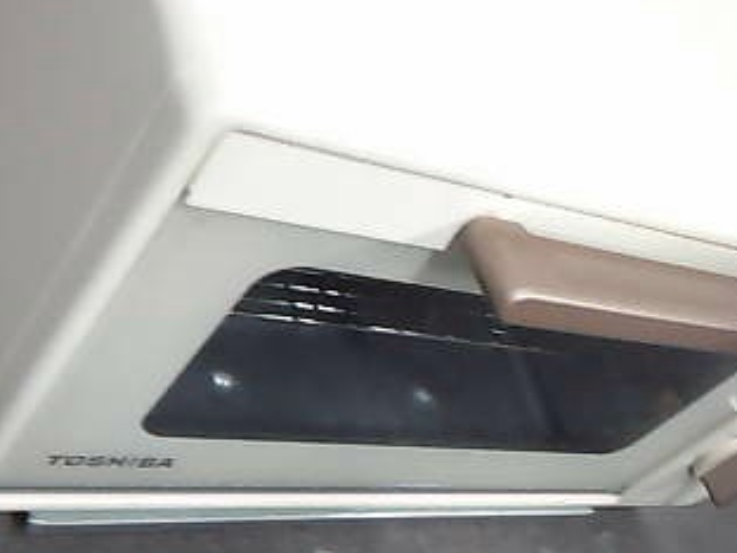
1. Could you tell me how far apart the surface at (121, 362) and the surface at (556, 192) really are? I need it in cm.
12.2 cm
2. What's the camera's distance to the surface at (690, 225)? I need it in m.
0.303 m
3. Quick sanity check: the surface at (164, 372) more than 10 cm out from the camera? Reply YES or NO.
YES
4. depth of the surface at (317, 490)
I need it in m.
0.396 m
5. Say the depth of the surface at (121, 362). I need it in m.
0.285 m
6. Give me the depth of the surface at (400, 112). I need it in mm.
248 mm
